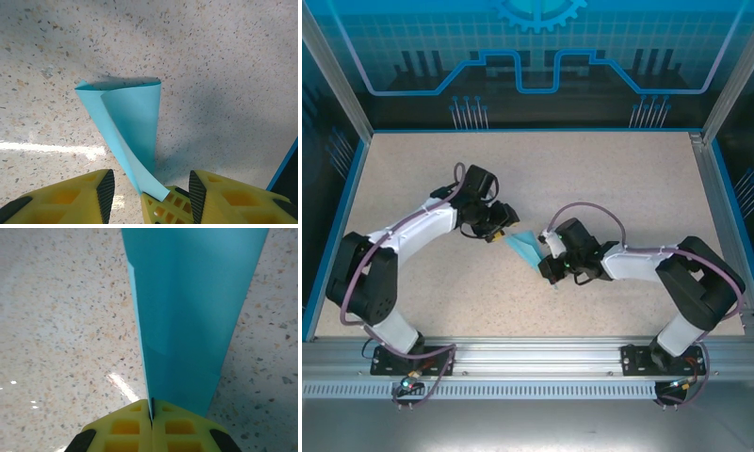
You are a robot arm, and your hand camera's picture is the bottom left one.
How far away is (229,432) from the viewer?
0.311ft

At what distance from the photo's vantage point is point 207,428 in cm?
6.3

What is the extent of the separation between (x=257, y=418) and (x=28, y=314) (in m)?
0.206

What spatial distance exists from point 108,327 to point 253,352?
95mm

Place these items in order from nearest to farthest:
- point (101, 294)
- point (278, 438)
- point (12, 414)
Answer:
point (278, 438)
point (101, 294)
point (12, 414)

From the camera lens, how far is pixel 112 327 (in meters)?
0.134

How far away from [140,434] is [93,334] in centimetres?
9.7

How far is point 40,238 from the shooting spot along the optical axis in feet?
0.612

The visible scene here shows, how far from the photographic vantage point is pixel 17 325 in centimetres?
18.4

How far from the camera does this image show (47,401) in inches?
6.00

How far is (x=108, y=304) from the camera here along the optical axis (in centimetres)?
13.8

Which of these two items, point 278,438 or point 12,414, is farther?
point 12,414

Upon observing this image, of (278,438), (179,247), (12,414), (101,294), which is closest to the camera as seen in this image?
(278,438)

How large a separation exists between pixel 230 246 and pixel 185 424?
0.097 metres

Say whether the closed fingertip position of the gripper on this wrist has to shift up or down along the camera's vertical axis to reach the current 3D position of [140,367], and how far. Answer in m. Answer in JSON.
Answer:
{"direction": "up", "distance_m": 0.018}

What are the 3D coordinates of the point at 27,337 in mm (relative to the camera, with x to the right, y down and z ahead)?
(-117, -4, 174)

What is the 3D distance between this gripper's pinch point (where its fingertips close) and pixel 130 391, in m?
0.032

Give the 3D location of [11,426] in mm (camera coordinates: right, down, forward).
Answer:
(-129, 79, 168)

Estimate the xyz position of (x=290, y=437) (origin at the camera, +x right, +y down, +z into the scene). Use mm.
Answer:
(65, 45, 84)

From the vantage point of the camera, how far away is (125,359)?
0.413 feet

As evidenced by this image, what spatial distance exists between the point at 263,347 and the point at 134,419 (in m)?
0.073

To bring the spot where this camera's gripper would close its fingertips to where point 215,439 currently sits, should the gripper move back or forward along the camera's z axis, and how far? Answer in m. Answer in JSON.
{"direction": "back", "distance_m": 0.037}

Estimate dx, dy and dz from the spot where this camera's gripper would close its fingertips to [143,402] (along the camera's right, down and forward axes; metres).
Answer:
(-0.004, -0.006, -0.007)

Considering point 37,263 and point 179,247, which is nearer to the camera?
point 179,247

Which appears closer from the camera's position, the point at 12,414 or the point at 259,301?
the point at 259,301

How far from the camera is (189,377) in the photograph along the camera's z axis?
10.3 cm
